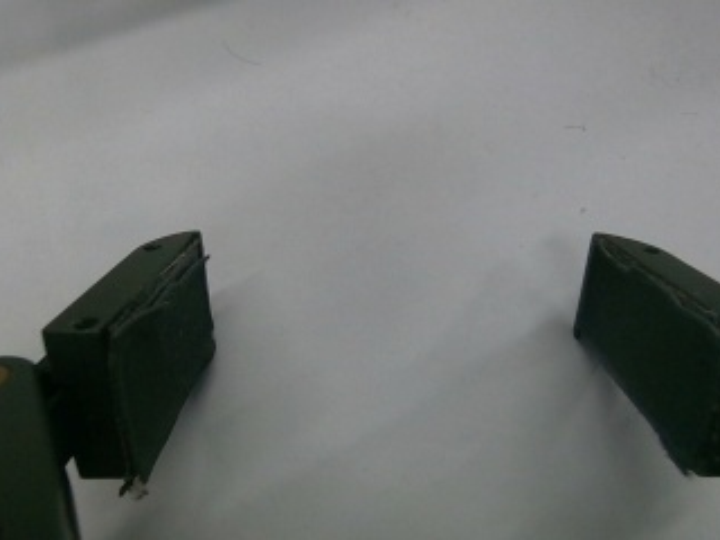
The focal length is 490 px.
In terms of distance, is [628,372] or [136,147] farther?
[136,147]

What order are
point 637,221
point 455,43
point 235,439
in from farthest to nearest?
point 455,43
point 637,221
point 235,439

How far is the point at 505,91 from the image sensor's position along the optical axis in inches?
5.48

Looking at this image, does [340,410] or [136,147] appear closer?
[340,410]

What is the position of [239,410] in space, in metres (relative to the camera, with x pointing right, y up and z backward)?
(-0.024, -0.028, -0.098)

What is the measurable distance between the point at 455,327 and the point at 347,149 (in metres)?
0.055

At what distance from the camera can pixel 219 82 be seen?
0.140 m

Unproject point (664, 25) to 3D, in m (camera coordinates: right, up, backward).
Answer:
(0.097, 0.077, -0.152)

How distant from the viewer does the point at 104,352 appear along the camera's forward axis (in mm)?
60

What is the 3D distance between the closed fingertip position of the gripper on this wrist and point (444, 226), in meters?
0.020

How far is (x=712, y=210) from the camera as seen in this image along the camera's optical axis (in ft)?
0.396

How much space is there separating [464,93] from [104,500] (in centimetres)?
13.1

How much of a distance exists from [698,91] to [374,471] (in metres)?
0.140

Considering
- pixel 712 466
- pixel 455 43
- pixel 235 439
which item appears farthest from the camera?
pixel 455 43

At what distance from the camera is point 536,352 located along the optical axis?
0.104m

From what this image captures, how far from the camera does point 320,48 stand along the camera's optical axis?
14.7 cm

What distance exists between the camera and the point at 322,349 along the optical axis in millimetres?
104

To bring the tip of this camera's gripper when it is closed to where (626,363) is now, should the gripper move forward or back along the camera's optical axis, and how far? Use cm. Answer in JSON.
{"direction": "back", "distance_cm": 2.8}

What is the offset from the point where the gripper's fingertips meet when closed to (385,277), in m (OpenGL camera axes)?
(-0.005, 0.005, 0.001)

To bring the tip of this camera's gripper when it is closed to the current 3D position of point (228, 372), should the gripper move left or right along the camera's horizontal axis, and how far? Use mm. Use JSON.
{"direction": "left", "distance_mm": 39}

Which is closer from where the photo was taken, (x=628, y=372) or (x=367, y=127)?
(x=628, y=372)

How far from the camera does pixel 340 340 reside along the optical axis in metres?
0.105

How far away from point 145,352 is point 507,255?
0.081 meters

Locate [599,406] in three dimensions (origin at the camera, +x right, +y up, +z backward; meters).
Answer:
(0.049, -0.028, -0.099)

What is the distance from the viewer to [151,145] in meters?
0.128

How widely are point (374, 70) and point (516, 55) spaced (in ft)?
0.144

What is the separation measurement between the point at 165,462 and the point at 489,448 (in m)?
0.063
